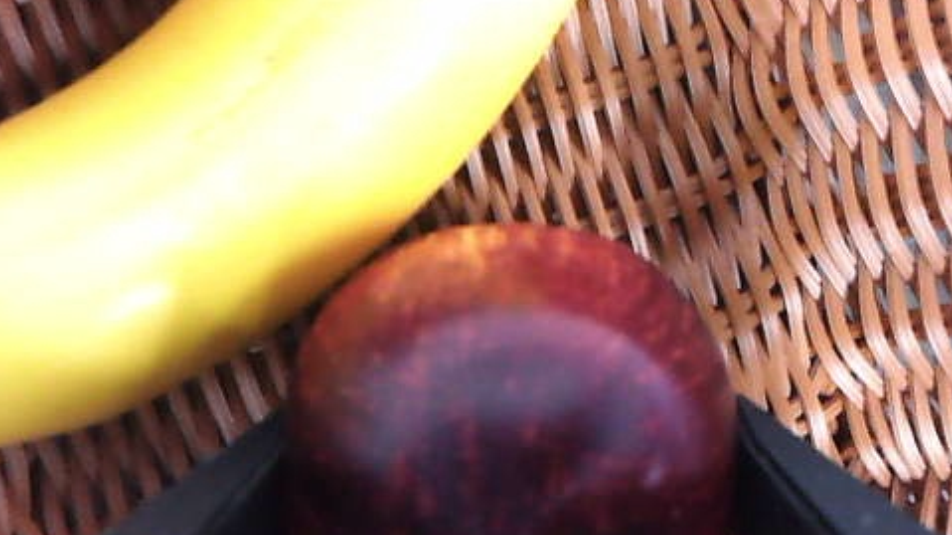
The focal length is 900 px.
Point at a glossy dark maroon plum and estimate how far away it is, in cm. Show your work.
Position in the image: (511, 402)
Endpoints: (289, 455), (732, 455)
Size in pixels = 732 - 289 = 443 px
Physical size ≈ 4.8 cm
Depth = focal length · physical size / size in pixels = 900 · 4.8 / 443 = 9.8 cm
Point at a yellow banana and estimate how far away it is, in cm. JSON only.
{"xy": [92, 249], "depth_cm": 10.1}
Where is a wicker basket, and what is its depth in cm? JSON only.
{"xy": [839, 88], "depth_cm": 13.9}
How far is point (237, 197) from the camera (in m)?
0.106
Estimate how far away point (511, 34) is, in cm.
11.2
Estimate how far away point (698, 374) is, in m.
0.098
